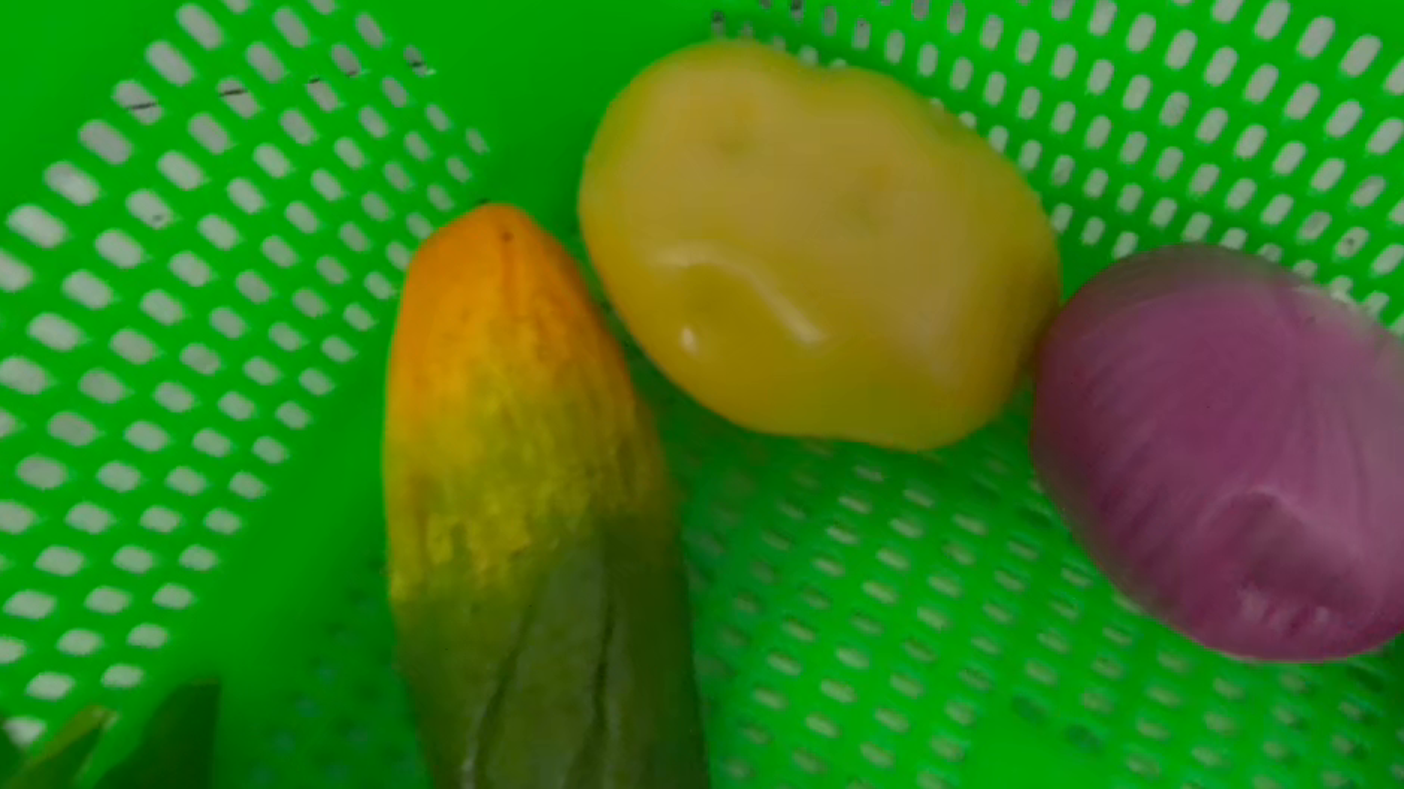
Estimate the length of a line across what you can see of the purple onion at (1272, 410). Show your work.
Actual size ≈ 5.8 cm
Opposite edges: (1163, 621), (1331, 297)
Apparent size = sqrt((1331 - 1163)^2 + (621 - 297)^2) = 365 px
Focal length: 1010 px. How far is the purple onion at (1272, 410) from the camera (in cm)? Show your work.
Distance from the camera = focal length * actual size / apparent size = 1010 * 5.8 / 365 = 16.0 cm
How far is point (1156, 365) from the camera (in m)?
0.17
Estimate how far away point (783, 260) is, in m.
0.18
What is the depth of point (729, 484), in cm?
21.4
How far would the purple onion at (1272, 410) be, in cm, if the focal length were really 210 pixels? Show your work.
Distance from the camera = focal length * actual size / apparent size = 210 * 5.8 / 365 = 3.3 cm
